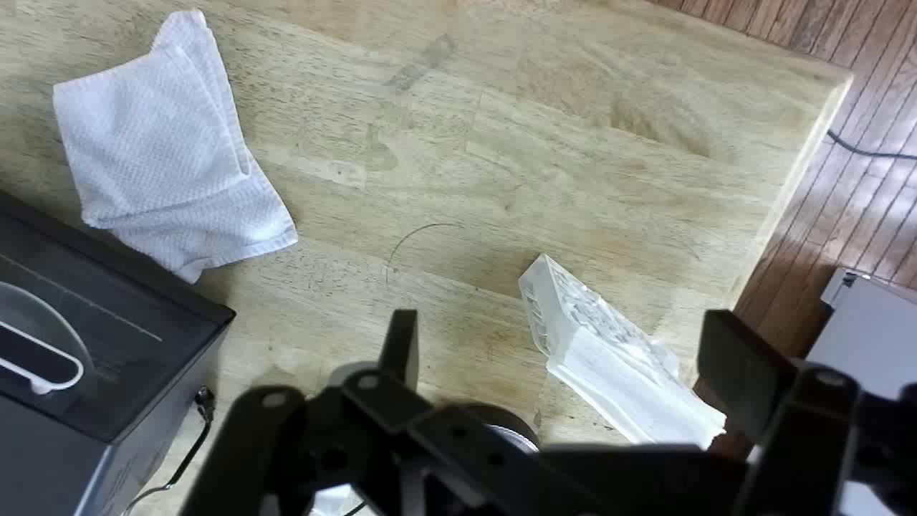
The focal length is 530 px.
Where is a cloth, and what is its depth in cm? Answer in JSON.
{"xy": [167, 151], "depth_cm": 48.9}
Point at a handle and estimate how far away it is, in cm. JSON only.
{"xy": [36, 360], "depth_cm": 34.9}
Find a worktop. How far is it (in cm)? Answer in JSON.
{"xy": [443, 172], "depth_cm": 51.4}
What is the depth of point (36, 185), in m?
0.52
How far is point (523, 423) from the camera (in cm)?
60.2
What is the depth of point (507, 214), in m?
0.53
